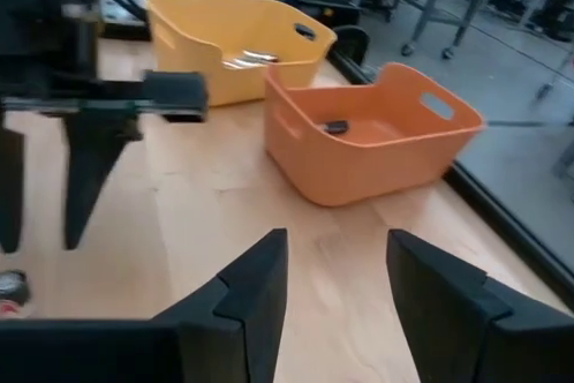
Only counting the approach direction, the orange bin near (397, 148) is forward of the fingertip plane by 19.7 cm.
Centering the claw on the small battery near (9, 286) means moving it 14.3 cm left and 4.9 cm down.
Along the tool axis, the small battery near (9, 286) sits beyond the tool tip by 4.3 cm.
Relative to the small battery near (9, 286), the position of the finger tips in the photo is higher.
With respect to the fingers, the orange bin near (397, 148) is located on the right.
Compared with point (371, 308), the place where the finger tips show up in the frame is higher.
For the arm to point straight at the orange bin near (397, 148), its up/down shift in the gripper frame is 2.9 cm down.
